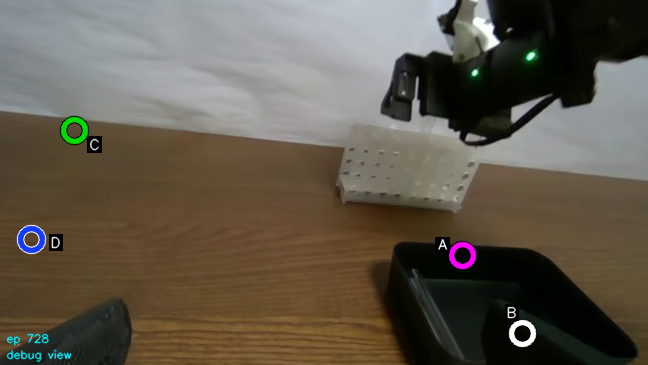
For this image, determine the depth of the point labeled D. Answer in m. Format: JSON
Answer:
{"result_m": 0.324}
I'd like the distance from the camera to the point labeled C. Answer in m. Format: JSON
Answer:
{"result_m": 0.529}
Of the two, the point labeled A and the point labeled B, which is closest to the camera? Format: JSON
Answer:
{"result": "point labeled B"}
